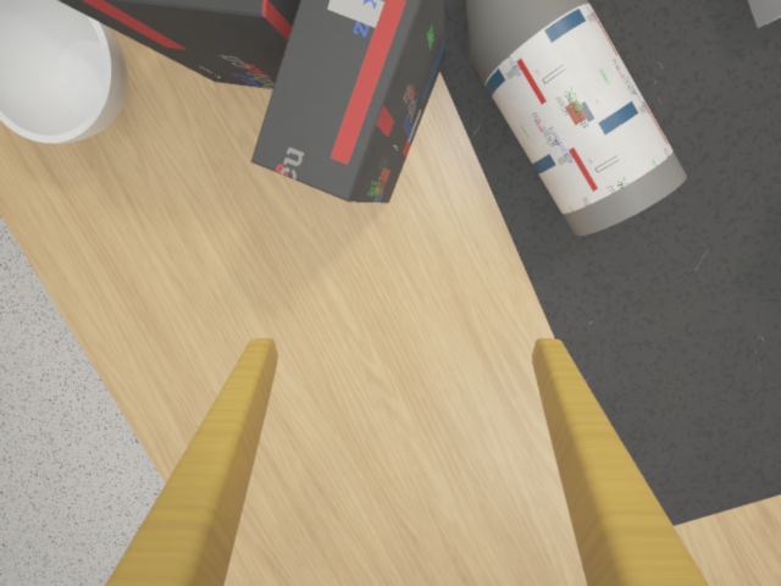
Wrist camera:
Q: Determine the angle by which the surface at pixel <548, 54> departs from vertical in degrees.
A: 80
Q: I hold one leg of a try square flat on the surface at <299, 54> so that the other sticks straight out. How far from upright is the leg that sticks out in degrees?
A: 0
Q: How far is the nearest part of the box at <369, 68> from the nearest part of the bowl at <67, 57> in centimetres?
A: 13
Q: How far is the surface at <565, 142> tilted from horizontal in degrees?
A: 34
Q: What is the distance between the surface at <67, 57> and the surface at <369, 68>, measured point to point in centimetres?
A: 26
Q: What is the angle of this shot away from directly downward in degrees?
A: 13
